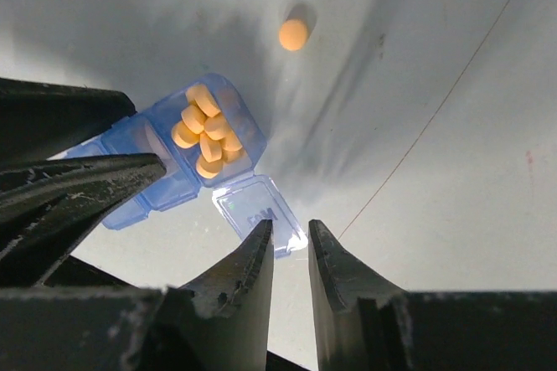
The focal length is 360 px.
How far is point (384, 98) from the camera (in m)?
0.135
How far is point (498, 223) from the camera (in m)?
0.151
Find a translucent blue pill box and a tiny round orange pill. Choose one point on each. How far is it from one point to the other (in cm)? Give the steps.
Translucent blue pill box: pixel (248, 199), depth: about 15.3 cm
Tiny round orange pill: pixel (295, 30), depth: about 12.5 cm
Gap across the image: about 6.3 cm
Depth gap = 15.3 - 12.5 = 2.8 cm
Straight-line distance = sqrt(gap across the image^2 + depth gap^2) = sqrt(6.3^2 + 2.8^2) = 6.9 cm
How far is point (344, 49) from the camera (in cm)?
13.0
